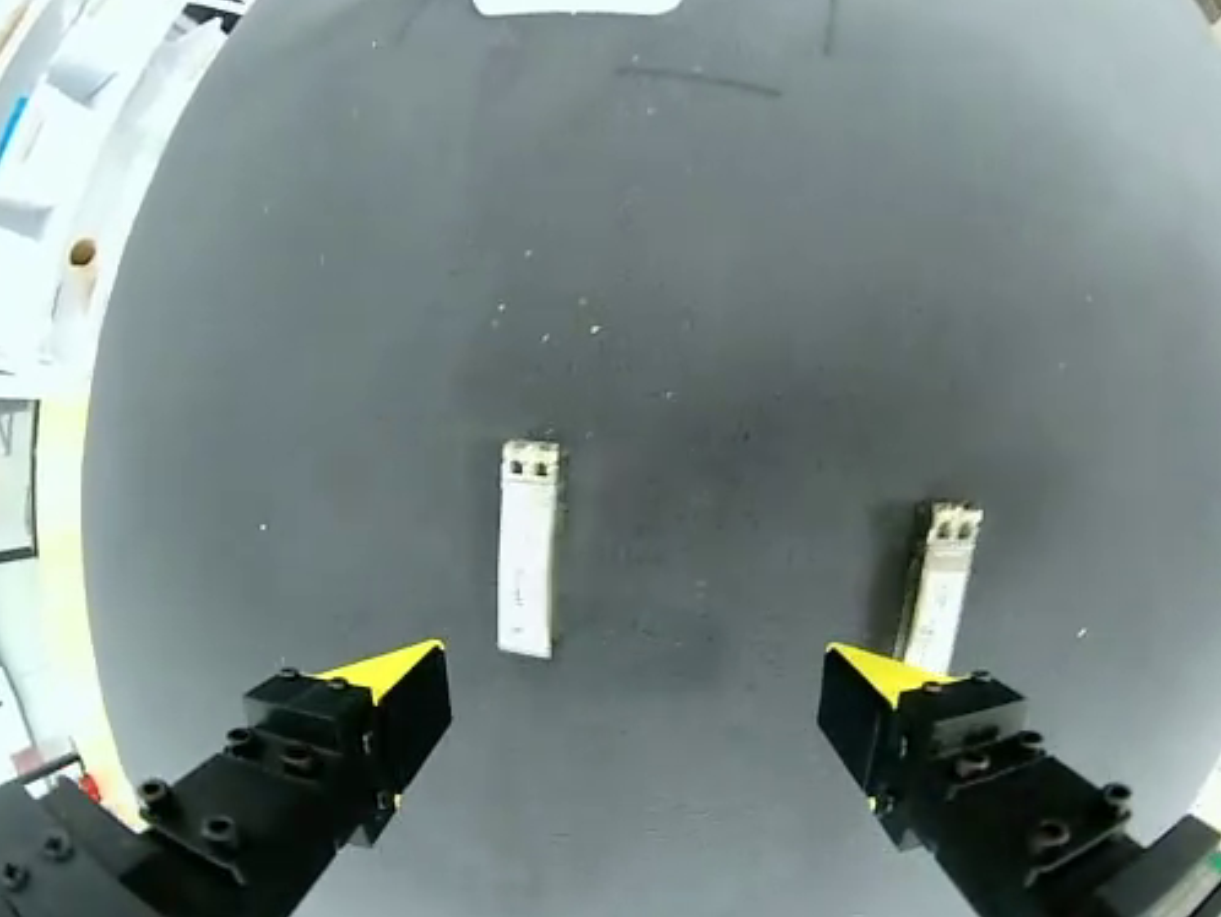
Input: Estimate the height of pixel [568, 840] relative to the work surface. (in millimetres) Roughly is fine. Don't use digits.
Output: Zero millimetres.
